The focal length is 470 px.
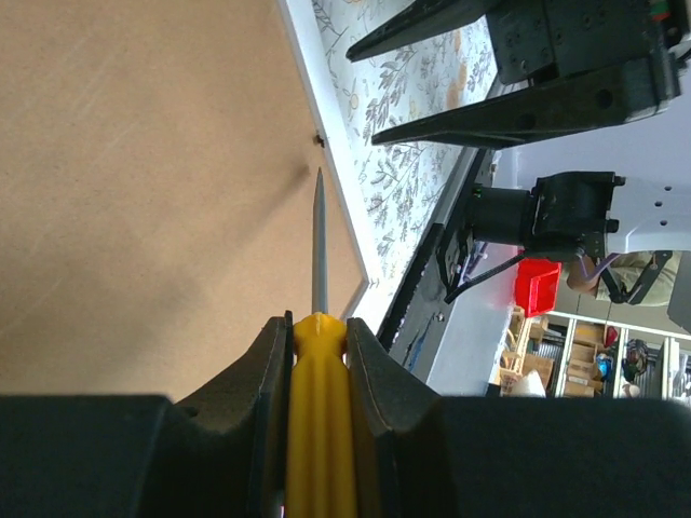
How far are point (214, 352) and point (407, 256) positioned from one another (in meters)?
0.258

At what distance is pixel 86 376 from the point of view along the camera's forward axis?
0.127 metres

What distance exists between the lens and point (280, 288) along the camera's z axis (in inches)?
8.06

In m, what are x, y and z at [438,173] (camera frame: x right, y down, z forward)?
(0.089, -0.082, 0.451)

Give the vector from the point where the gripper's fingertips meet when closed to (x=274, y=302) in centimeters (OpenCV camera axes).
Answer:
(-2.3, -0.1, 5.3)

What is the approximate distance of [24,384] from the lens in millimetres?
112

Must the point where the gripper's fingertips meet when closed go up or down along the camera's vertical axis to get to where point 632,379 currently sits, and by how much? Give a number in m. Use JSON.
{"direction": "down", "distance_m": 0.985}

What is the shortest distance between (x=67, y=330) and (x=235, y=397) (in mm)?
68

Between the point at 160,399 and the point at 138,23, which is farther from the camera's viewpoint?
the point at 138,23

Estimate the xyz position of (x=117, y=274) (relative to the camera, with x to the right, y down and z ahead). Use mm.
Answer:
(-66, 5, 131)

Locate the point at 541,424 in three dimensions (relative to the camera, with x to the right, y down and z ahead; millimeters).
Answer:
(14, 12, 33)

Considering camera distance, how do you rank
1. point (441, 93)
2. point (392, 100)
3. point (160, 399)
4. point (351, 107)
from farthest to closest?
point (441, 93)
point (392, 100)
point (351, 107)
point (160, 399)

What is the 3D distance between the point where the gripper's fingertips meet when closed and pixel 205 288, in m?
0.046

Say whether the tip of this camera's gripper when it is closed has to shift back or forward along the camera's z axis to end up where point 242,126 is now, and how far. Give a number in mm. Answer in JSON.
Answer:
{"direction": "forward", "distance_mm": 20}

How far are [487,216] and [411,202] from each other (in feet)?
0.510

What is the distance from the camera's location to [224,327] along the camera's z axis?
0.175 m

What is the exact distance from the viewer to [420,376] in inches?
18.77

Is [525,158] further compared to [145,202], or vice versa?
[525,158]

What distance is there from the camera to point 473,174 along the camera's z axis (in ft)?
1.742

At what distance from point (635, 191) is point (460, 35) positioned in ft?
0.731

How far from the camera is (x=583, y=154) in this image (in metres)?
0.789

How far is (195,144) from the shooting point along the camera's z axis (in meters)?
0.150

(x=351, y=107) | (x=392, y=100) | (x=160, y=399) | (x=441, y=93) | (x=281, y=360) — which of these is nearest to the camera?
(x=160, y=399)

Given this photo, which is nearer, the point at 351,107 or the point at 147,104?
the point at 147,104

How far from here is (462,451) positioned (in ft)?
0.106

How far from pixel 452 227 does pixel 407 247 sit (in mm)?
106

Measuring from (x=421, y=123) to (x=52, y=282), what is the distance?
0.564 feet
